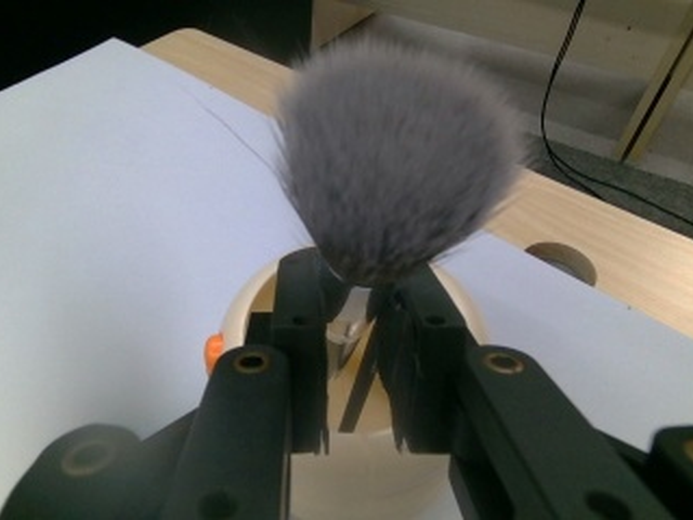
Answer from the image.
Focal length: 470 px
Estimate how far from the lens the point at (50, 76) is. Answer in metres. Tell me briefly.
From the viewpoint of this photo, the point at (50, 76) is 0.486 metres away.

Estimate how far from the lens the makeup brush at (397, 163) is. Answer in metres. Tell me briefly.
From the viewpoint of this photo, the makeup brush at (397, 163) is 0.070 metres away.

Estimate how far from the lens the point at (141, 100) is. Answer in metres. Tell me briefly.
From the viewpoint of this photo, the point at (141, 100) is 0.449 metres away.

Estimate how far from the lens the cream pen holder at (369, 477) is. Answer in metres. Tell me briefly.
From the viewpoint of this photo, the cream pen holder at (369, 477) is 0.147 metres away.

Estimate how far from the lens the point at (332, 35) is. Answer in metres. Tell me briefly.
From the viewpoint of this photo, the point at (332, 35) is 1.880 metres away.

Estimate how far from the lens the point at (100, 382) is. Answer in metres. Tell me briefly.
From the viewpoint of this photo, the point at (100, 382) is 0.261 metres away.

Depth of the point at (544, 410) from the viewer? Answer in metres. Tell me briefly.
From the viewpoint of this photo, the point at (544, 410) is 0.063 metres away.

